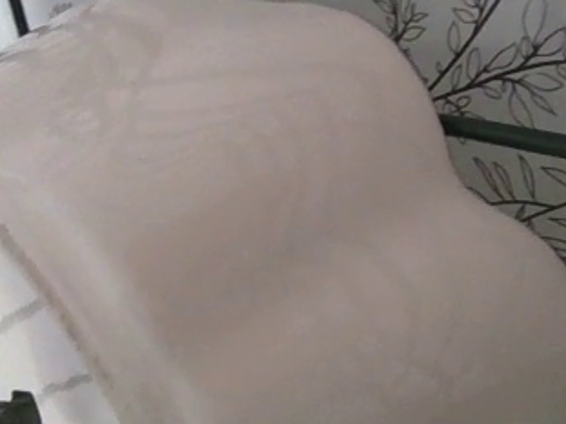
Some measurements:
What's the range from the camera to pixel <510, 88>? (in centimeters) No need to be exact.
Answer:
11 centimeters
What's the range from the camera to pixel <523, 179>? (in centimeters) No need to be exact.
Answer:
11 centimeters
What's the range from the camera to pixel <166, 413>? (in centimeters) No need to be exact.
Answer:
7 centimeters
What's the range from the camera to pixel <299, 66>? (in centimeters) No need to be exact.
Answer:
9 centimeters
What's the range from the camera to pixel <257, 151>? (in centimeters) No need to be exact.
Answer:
8 centimeters
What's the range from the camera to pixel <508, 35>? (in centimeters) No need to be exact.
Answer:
11 centimeters
